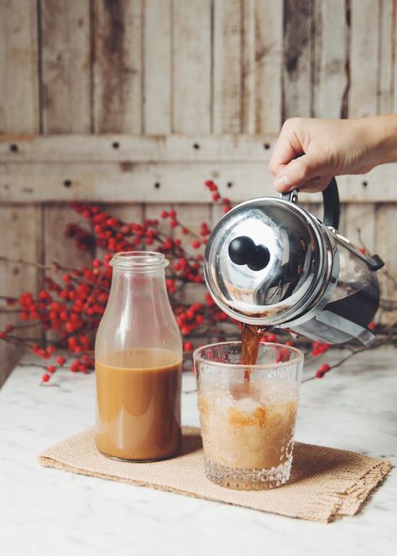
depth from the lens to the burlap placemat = 0.901m
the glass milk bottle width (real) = 0.075m
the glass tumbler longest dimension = 0.124m
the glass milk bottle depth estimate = 0.940m
